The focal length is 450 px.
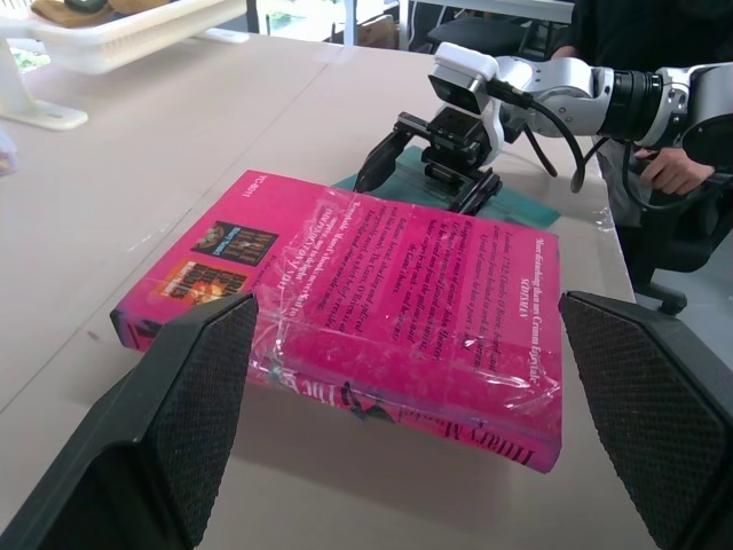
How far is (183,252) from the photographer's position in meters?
0.249

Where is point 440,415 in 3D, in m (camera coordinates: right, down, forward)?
(0.031, 0.059, 0.190)

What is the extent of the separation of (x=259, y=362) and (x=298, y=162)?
0.275 m

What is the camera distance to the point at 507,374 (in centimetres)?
20.2

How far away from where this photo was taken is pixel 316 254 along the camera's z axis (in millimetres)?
254

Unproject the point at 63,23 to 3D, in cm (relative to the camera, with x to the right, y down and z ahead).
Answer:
(-35.0, -29.3, 50.9)

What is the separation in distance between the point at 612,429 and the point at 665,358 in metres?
0.021

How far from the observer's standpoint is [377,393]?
195 mm

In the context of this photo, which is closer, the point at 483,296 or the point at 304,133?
the point at 483,296

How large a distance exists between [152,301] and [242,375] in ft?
0.510

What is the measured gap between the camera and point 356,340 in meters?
0.212

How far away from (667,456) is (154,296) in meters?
0.222

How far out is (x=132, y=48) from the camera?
465 mm

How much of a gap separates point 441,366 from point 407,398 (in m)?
0.023

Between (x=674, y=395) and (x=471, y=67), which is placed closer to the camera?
(x=674, y=395)

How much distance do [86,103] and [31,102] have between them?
0.164ft

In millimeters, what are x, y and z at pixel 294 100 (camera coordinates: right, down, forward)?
(-87, -214, 541)

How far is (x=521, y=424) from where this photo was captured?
0.185 m

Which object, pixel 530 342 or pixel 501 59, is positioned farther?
pixel 501 59

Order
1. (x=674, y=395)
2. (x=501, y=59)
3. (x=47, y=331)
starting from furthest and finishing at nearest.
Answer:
(x=501, y=59)
(x=47, y=331)
(x=674, y=395)

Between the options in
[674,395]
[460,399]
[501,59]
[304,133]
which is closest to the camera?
[674,395]

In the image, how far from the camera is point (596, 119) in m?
0.360

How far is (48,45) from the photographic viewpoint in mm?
409
